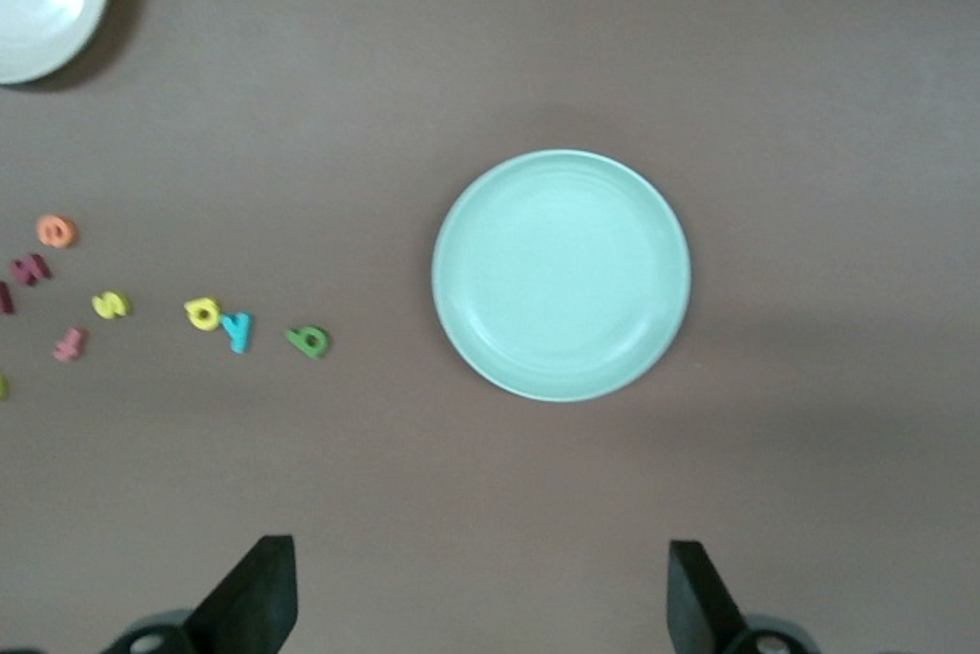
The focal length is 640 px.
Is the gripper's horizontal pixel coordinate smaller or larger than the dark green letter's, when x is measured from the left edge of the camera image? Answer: Larger
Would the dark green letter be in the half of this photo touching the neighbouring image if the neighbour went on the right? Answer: No
